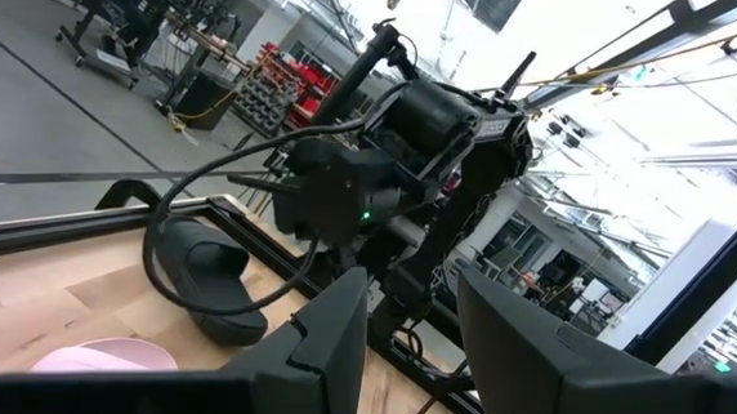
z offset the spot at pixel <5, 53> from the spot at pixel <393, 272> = 2.34 m
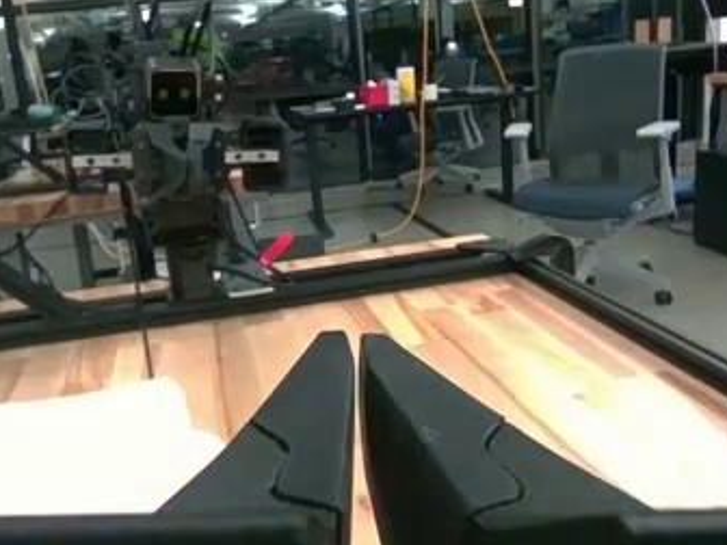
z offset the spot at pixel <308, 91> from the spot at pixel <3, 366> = 4.37 m
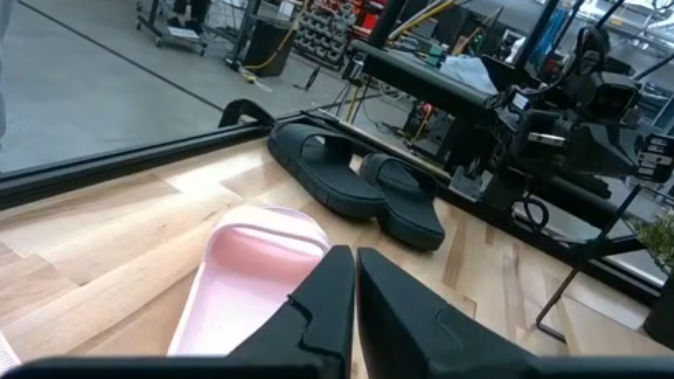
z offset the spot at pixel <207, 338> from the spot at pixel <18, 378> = 0.25 m
